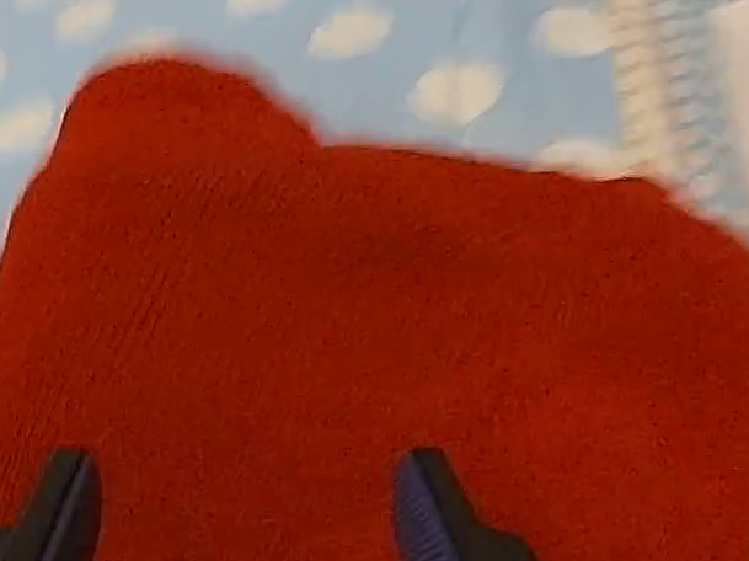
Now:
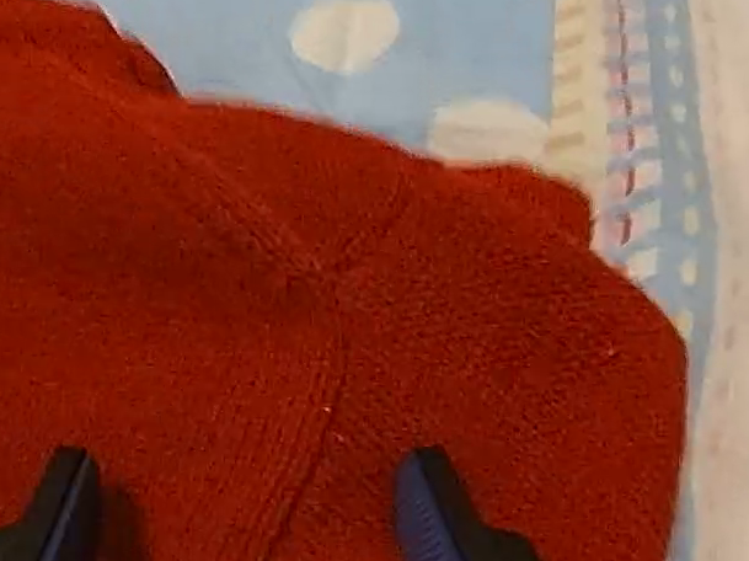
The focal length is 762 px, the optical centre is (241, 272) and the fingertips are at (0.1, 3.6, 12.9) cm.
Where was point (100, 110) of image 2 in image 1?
[260, 152]
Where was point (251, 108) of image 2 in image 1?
[389, 147]
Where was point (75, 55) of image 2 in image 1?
[235, 109]
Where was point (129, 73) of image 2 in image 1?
[286, 122]
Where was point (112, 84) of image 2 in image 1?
[271, 131]
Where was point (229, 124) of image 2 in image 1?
[369, 160]
